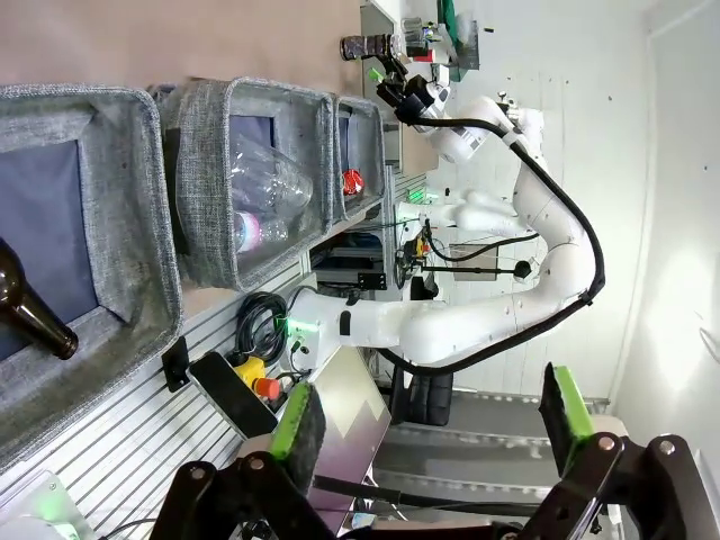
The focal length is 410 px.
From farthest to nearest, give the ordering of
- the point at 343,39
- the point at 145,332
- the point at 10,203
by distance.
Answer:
the point at 343,39 → the point at 145,332 → the point at 10,203

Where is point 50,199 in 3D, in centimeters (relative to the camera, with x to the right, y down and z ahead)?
(-25.8, -6.4, 26.6)

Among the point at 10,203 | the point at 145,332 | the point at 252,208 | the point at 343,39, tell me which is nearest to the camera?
the point at 10,203

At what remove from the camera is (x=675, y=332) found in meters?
2.262

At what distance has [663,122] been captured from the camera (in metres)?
2.315

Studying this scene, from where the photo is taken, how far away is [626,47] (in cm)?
232.3

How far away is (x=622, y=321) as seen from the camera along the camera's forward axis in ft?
10.184

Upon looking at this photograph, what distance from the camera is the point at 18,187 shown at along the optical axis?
23.3 centimetres

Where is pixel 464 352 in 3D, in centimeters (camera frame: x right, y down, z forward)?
(22.2, 16.4, 84.3)

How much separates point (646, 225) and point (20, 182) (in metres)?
3.640

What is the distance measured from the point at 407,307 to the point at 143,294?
25.25 inches

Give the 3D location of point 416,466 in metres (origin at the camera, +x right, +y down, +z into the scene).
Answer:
(0.454, 1.529, 3.020)

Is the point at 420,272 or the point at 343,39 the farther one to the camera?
the point at 420,272

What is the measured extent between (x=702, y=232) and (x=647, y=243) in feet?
2.882

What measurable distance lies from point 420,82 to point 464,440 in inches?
123.08

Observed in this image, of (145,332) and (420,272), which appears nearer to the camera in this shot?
(145,332)

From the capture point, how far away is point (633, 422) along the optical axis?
2.783 meters

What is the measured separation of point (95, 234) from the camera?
314mm

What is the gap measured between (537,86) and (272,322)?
2919mm

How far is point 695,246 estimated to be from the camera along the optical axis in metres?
2.019

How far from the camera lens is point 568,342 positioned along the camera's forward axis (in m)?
3.399

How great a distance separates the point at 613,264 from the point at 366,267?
2273 mm

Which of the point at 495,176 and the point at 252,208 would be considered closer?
the point at 252,208
